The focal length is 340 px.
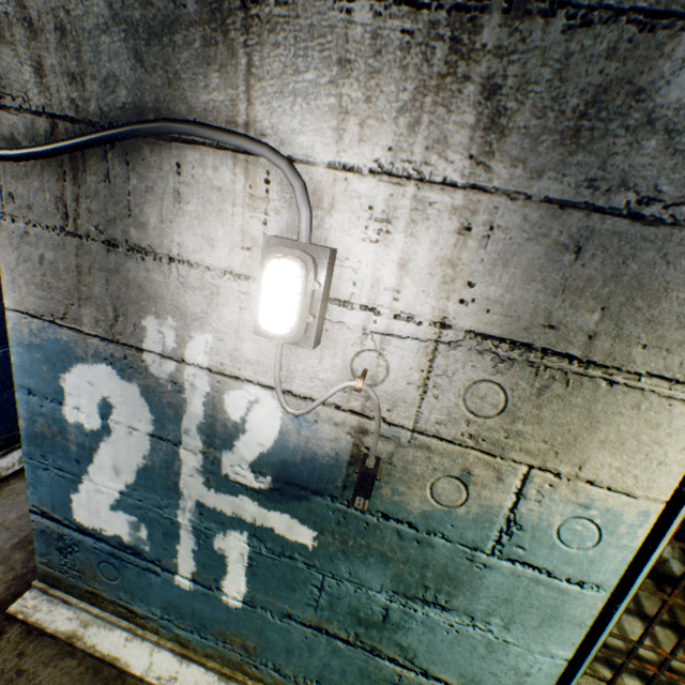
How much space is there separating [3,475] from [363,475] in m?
2.90

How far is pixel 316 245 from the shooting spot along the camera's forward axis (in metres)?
0.87

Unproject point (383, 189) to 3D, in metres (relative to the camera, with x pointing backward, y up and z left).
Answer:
(-0.86, 0.38, -0.10)

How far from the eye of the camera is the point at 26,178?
111cm

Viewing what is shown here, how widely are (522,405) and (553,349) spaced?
0.56 feet

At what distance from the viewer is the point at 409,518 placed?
111cm

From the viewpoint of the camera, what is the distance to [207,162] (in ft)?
3.10

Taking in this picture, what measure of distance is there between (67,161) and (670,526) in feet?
6.66

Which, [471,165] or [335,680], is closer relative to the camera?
[471,165]

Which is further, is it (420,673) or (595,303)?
(420,673)

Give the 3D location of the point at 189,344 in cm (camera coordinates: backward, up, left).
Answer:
(-113, -1, 50)

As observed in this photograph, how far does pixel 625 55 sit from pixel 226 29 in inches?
32.8

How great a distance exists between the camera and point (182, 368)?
1.17 meters

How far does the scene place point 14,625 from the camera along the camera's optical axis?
168 cm

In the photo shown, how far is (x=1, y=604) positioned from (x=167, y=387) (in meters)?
1.72

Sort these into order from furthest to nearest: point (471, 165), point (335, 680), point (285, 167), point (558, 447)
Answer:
point (335, 680) → point (558, 447) → point (285, 167) → point (471, 165)

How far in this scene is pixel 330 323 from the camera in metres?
1.00

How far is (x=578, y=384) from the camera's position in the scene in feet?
2.89

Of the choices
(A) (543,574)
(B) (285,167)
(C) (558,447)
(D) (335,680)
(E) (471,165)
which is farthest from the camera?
(D) (335,680)

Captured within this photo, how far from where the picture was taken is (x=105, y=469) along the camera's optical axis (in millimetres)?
1394

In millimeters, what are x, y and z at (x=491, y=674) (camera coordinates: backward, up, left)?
(-1203, -1167, -524)

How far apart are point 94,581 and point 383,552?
145 centimetres
